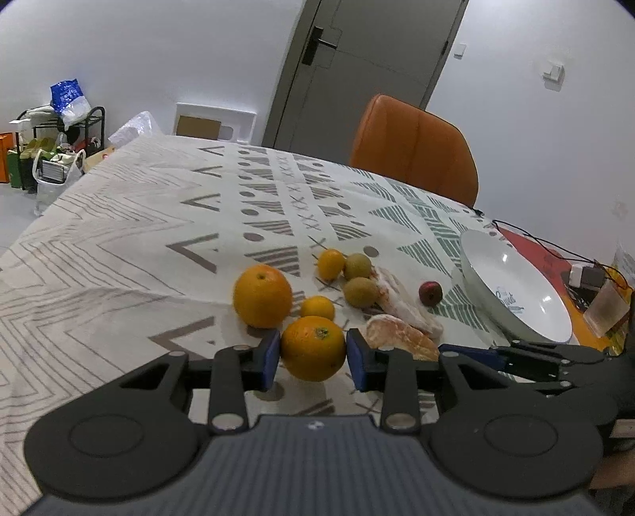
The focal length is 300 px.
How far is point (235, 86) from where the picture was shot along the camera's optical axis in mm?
1346

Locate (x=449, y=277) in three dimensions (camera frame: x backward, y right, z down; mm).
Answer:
(-326, 159, 15)

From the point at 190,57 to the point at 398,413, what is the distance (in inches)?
68.33

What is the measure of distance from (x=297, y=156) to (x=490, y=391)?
48.3 centimetres

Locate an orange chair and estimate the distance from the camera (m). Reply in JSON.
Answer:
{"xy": [412, 147], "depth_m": 0.790}

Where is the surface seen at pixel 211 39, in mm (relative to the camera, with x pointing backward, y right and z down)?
(-1142, -543, -1183)

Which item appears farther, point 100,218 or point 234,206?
point 234,206

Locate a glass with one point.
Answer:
[605, 308]

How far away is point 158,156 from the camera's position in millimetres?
351

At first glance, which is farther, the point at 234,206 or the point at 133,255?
the point at 234,206

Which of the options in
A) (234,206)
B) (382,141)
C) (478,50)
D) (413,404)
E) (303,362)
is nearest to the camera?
(413,404)

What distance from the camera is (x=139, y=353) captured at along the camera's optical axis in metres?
0.15

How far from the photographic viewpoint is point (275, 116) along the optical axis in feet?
4.91

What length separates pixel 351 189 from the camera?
0.43 metres

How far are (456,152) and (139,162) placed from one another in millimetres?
862

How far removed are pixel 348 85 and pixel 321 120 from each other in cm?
26.3

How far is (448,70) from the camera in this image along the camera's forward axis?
1.35m

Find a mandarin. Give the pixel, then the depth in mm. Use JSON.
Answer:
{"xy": [316, 308], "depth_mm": 203}

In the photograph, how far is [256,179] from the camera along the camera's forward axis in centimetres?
36.7

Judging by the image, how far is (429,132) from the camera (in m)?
0.79
